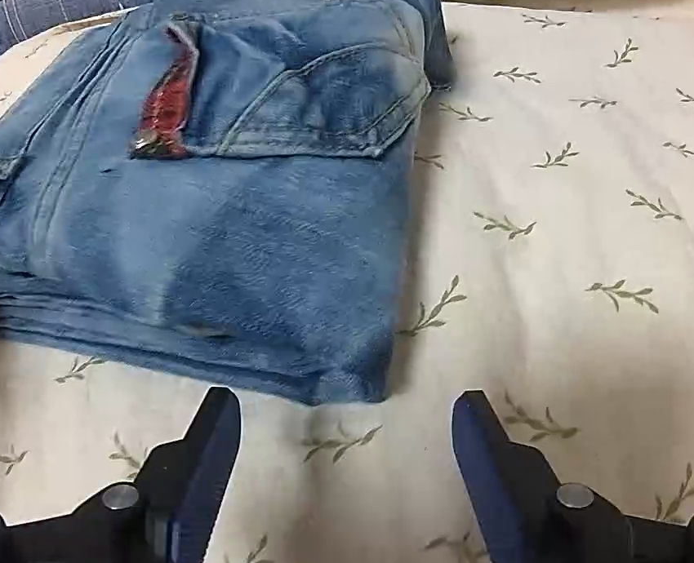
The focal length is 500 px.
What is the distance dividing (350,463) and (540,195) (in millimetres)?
128

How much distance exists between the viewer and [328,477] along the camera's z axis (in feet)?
0.474

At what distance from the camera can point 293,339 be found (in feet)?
0.433

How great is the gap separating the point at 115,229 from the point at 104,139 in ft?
0.148

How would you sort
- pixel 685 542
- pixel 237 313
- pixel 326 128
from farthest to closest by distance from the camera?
pixel 326 128 > pixel 237 313 > pixel 685 542

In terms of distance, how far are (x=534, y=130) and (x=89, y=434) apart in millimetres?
230

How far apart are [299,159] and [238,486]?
10.5cm

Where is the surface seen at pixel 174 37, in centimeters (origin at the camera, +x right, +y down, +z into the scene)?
(-7.4, -10.5, 18.9)

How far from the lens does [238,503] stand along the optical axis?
145 millimetres

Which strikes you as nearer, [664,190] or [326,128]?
[326,128]

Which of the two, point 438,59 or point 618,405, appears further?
point 438,59

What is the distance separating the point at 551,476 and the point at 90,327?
16.9 centimetres

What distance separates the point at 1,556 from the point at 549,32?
0.326 m

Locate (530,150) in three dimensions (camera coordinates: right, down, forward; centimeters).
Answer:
(8.2, -5.8, 20.9)

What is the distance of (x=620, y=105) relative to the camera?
21.6 centimetres

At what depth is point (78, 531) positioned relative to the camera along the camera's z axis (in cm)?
6.6

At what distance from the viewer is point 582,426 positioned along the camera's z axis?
0.138m

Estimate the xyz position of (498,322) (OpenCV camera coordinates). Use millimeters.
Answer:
(51, 14, 163)

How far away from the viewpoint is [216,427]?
0.333 ft

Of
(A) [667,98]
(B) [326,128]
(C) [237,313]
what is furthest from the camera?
(A) [667,98]

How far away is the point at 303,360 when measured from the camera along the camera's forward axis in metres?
0.154

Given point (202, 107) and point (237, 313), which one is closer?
point (237, 313)

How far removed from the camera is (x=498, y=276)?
0.173 meters
